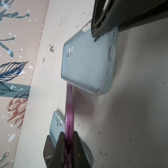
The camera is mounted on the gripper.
the flat purple phone at x=69, y=104/the empty pale-blue rubber case at x=85, y=62 farther from lens:
the empty pale-blue rubber case
3D distance between the empty pale-blue rubber case at x=85, y=62 and the flat purple phone at x=69, y=104:
0.06 metres
point x=134, y=61/point x=19, y=30 farther from lens:
point x=19, y=30
point x=21, y=12 distance from lens:
0.44 metres
point x=63, y=153 depth (from camera):
0.07 metres
